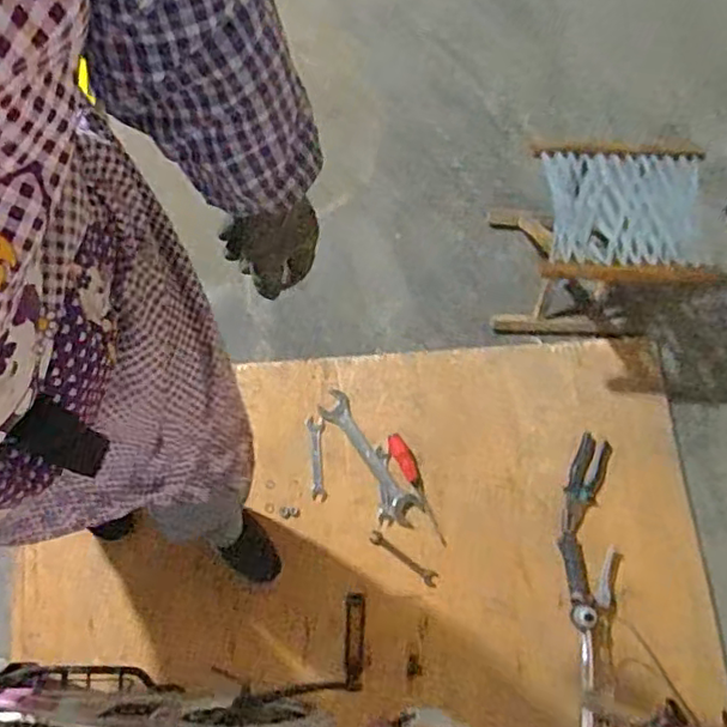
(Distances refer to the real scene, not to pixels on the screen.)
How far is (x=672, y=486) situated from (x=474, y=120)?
832 mm

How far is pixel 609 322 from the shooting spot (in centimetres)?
142.5

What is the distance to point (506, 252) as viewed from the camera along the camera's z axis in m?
1.435

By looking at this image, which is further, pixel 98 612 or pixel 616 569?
pixel 616 569

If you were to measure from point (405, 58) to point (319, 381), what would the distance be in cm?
73.4

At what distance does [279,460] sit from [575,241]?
641mm

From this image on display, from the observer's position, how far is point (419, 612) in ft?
4.000

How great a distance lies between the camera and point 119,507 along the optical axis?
72.3 centimetres

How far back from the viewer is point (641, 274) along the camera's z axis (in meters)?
1.183

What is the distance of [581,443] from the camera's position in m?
1.347

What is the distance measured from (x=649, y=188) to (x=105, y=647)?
1.198m

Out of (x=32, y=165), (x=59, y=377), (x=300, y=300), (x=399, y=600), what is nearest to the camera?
(x=32, y=165)

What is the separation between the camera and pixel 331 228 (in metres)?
1.411

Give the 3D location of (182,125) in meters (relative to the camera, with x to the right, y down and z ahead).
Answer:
(-0.120, -0.155, 0.438)

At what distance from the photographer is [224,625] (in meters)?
1.117

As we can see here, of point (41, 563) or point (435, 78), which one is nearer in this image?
point (41, 563)

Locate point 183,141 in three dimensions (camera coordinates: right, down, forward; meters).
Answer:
(-0.123, -0.148, 0.450)

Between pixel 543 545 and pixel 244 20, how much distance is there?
110.9cm

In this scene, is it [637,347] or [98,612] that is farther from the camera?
[637,347]

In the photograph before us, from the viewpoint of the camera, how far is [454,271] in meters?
1.428

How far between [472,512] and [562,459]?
204 millimetres

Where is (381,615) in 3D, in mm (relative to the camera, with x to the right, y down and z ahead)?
(26, 451, 1209)

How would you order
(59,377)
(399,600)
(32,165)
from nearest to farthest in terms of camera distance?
(32,165), (59,377), (399,600)
